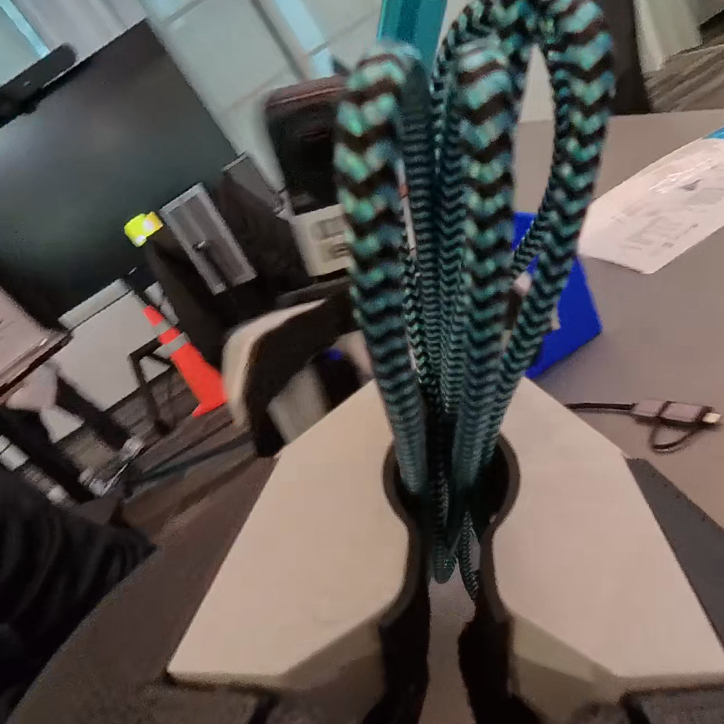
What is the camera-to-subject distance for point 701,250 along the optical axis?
495 mm

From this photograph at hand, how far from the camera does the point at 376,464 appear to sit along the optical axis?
9.3 cm

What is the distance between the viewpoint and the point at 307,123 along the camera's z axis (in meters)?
0.257

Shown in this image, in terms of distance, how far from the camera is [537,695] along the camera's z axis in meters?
0.067

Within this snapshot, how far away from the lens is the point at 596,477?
0.085 meters

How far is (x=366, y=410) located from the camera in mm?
106

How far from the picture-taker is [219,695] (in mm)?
63

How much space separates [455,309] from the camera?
78 mm

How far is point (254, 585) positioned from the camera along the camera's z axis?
7.4cm
